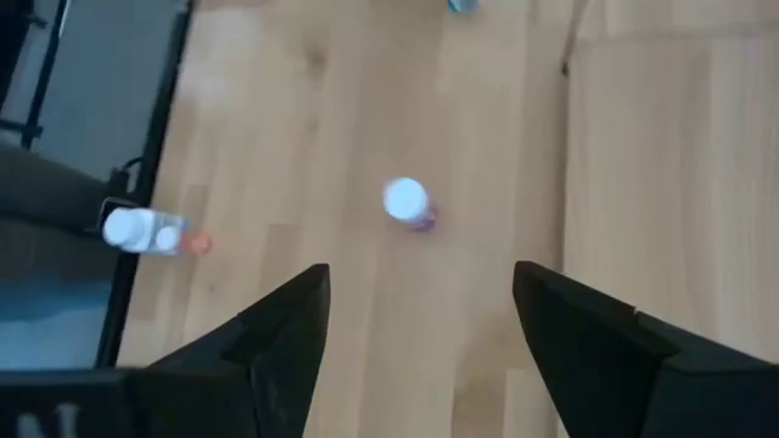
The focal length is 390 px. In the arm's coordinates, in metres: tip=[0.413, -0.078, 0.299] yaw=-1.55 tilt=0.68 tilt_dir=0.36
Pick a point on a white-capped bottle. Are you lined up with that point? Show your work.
White-capped bottle: at (408, 202)
Where the gripper would land if it went straight down: (475, 314)
Offset right in the picture ≈ -0.051 m
Offset up in the picture ≈ 0.096 m
Picture right, in the arm's axes = (cos(yaw), sin(yaw)) = (cos(-1.55), sin(-1.55)) = (0.021, -1.000)
Picture up, in the arm's axes = (-sin(yaw), cos(yaw)) = (1.000, 0.021)
Move = offset right × picture right + offset up × picture up = -0.051 × (0.021, -1.000) + 0.096 × (1.000, 0.021) = (0.095, 0.053) m
Goal = tip + move = (0.413, -0.078) + (0.095, 0.053) = (0.508, -0.025) m
Distance to move = √(0.095² + 0.053²) = 0.109 m
Lined up (within 0.02 m)? 0.109 ≥ 0.02, so no
